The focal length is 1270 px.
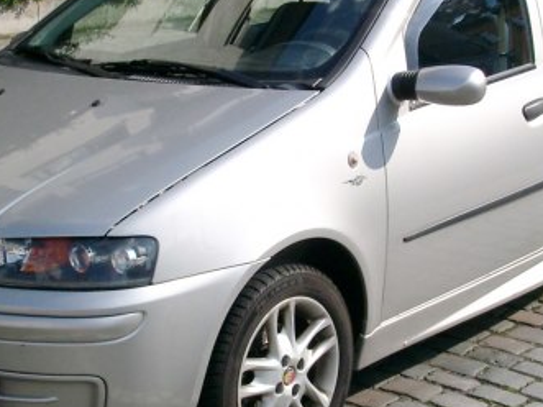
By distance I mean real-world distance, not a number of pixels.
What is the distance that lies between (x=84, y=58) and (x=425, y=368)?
175 cm

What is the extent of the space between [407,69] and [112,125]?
1.05 metres

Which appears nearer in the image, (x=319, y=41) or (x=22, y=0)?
(x=319, y=41)

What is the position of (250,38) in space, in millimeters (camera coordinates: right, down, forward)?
(-75, -583, 4480)

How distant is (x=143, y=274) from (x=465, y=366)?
1.88m

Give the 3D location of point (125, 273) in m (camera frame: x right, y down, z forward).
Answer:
(-0.40, 0.19, 3.44)

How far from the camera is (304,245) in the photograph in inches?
153

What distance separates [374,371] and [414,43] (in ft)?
4.17

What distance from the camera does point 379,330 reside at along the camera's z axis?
427 centimetres

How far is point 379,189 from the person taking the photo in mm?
4101

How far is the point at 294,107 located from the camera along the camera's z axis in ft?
13.1

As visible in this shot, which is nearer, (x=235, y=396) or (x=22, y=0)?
(x=235, y=396)

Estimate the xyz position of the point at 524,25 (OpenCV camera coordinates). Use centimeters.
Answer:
(99, -70, 498)

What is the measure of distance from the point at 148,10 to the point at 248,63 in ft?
2.33

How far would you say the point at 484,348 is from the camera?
512 cm

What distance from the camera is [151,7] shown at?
4893 mm

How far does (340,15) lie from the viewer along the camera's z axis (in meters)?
4.41

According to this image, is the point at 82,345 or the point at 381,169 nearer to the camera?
the point at 82,345

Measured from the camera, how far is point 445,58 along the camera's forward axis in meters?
4.52

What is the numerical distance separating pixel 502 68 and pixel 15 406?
2329 mm

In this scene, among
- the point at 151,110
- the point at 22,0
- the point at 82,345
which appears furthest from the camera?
the point at 22,0

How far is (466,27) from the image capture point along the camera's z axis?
469 cm

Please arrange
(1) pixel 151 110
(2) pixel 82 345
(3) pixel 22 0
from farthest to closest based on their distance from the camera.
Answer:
(3) pixel 22 0, (1) pixel 151 110, (2) pixel 82 345
